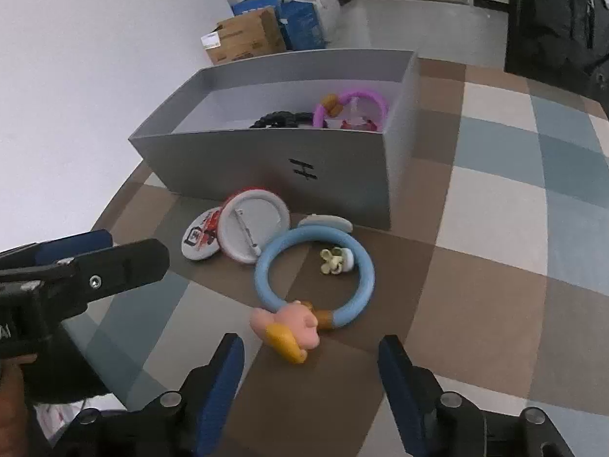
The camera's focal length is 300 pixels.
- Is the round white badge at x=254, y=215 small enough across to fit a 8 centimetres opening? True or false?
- True.
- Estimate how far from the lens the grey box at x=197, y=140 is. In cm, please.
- Maybe 14.8 centimetres.
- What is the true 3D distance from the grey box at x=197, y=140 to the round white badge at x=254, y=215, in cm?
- My estimate is 5.5 centimetres.
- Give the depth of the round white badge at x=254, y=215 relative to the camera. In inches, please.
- Maybe 6.0 inches.
